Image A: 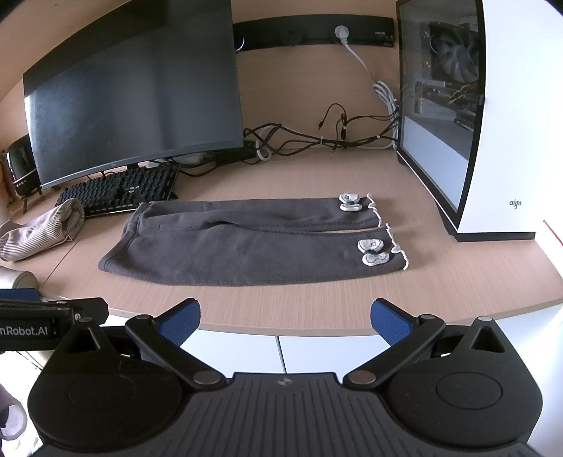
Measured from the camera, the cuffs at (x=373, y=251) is 31.9 cm away.
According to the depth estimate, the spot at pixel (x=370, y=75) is 51.2 cm from the camera.
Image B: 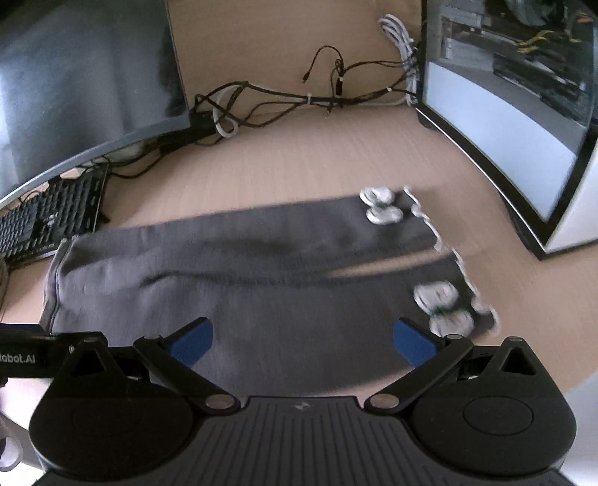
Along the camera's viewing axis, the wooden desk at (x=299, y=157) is 36.1 cm out.
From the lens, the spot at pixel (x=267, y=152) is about 38.0 cm away.
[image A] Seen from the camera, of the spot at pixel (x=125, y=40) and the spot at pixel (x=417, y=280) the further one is the spot at pixel (x=125, y=40).
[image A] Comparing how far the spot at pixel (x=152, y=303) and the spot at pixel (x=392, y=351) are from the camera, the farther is the spot at pixel (x=152, y=303).
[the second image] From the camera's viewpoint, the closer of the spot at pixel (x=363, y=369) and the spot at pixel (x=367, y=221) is the spot at pixel (x=363, y=369).
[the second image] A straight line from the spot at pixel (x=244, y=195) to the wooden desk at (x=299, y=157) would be 9.8 cm long.
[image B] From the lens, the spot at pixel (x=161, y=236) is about 27.5 cm away.
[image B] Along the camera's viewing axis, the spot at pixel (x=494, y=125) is 24.1 cm out.
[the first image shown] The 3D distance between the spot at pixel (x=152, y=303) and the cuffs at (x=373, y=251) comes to 29.0 cm.
